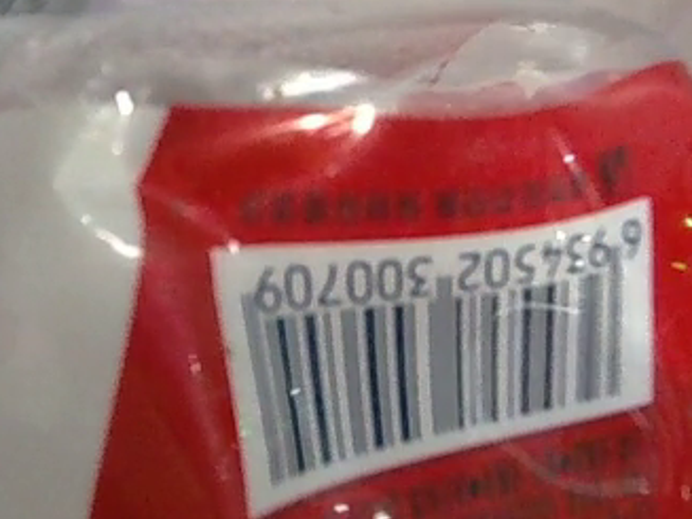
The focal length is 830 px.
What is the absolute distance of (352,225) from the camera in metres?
0.050

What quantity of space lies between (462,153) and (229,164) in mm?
14

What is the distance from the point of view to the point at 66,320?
4.7cm

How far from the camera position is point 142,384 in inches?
1.89

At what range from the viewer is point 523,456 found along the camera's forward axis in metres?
0.055

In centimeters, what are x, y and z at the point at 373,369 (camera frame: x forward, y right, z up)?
(5.1, 0.2, -0.6)

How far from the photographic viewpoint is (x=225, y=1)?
345 millimetres

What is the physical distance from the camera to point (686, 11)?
357 mm

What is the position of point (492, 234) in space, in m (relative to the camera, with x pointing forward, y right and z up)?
(0.052, 0.009, 0.002)

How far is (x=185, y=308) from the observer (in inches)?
1.89

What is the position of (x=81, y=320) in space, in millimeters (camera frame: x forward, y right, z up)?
(47, -15, -3)

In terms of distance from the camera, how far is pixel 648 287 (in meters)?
0.056

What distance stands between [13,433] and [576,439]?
0.114 ft

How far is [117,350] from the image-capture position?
4.7 centimetres

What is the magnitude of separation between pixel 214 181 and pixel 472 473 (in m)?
0.024

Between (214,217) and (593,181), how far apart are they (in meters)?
0.024

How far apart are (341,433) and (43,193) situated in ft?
0.075
